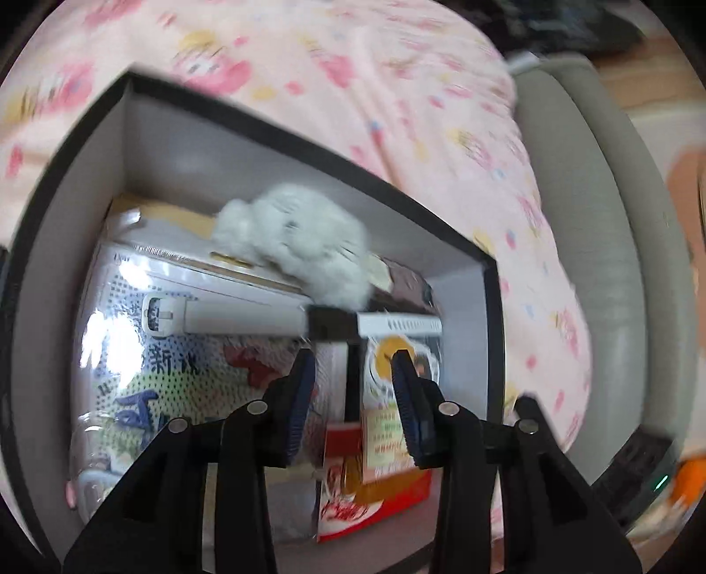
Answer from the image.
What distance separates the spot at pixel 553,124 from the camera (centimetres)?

58.1 centimetres

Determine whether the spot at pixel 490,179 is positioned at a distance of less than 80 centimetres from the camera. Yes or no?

Yes

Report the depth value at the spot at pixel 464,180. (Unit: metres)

0.342 metres

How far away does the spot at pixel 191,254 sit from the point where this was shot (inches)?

4.8 inches

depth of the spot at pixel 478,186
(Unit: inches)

14.0 inches

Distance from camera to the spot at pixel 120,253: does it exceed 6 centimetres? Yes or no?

Yes

